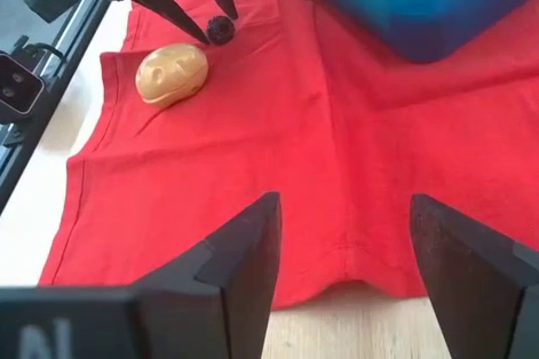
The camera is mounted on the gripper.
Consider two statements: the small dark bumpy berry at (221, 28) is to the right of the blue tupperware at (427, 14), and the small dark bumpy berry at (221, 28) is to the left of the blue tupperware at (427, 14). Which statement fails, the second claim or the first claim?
The first claim
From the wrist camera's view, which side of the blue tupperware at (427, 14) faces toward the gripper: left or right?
Left
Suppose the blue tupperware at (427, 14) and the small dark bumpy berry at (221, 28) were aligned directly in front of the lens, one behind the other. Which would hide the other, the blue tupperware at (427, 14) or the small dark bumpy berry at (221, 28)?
The blue tupperware
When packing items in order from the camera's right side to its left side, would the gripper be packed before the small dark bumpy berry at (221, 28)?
Yes
